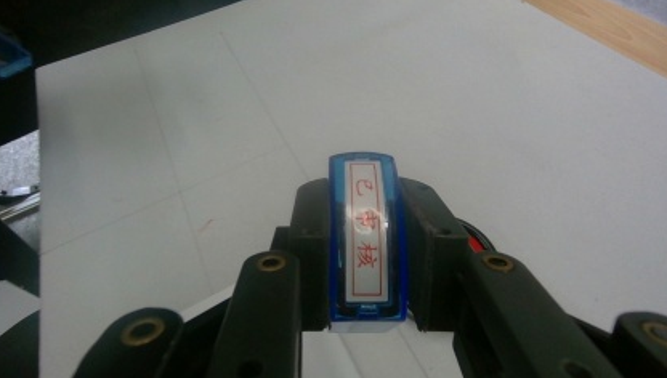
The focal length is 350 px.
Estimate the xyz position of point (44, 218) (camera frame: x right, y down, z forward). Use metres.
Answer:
(-0.227, 0.023, 0.270)

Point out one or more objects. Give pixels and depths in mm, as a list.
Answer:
- narrow blue stamp (369,237): 89 mm

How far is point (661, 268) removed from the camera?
203 millimetres

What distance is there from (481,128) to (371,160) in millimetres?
209

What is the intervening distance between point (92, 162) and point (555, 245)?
362 mm

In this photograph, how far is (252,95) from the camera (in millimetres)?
326

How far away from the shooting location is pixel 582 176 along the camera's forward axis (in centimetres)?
24.3

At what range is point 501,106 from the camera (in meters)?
0.288

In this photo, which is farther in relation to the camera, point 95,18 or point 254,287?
point 95,18

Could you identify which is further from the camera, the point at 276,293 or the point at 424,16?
the point at 424,16

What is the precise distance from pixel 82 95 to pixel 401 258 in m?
0.396

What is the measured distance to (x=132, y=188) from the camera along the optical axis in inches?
10.95

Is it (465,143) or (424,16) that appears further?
(424,16)

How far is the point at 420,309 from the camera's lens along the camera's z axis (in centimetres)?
8.0

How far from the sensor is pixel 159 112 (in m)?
0.325

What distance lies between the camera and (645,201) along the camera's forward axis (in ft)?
0.749

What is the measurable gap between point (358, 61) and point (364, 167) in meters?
0.267

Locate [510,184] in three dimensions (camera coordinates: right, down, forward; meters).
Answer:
(0.125, -0.003, 0.246)
